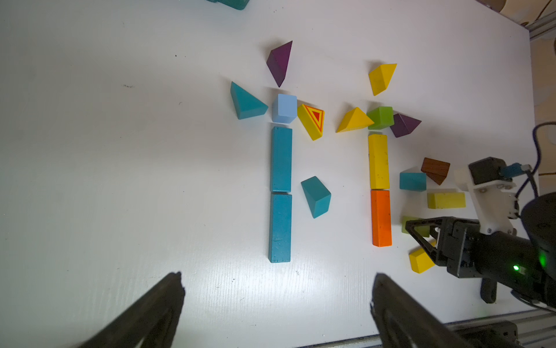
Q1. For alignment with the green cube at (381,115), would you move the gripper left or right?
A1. right

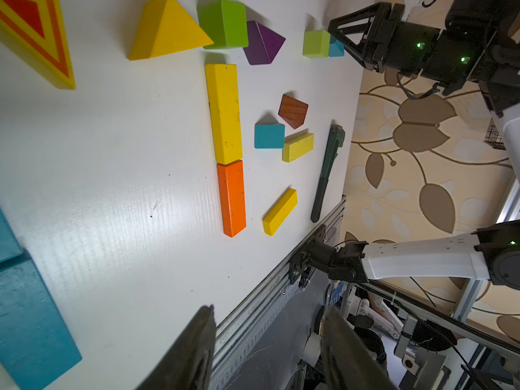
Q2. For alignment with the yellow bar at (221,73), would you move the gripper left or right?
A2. left

